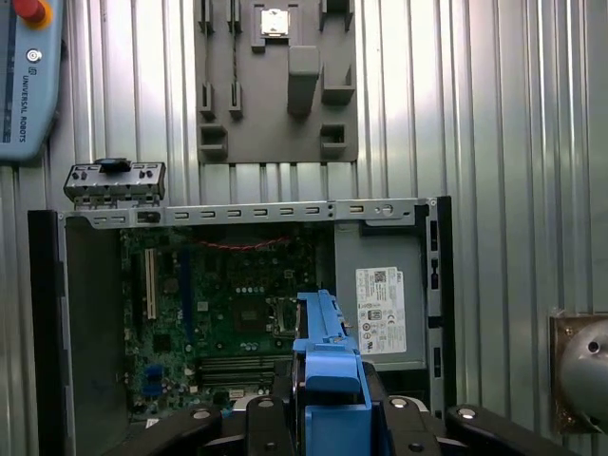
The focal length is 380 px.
Which way should I push the white sticker at pixel (381, 294) to get it closer to the red button at pixel (34, 14): right or left, from the camera's view?
Answer:
left
If we want the red button at pixel (34, 14) and the white sticker at pixel (381, 294) less likely to touch, which way should the red button at pixel (34, 14) be nudged sideways in the picture, right or left?
Answer:
left
After turning the picture upside down, would the red button at pixel (34, 14) end up nearer the bottom edge than the white sticker at pixel (381, 294)?
Answer:
yes
A curtain is raised over the photo from its bottom edge. Which of the red button at pixel (34, 14) or the white sticker at pixel (381, 294) gets covered first?
Answer:
the white sticker
If you ran np.flipud on the photo, which side would the green motherboard at pixel (212, 303) appear on, left or right?
Answer:
left
To drag the green motherboard at pixel (212, 303) toward the centre of the photo, which way should it be pulled, right or left?
Answer:
right
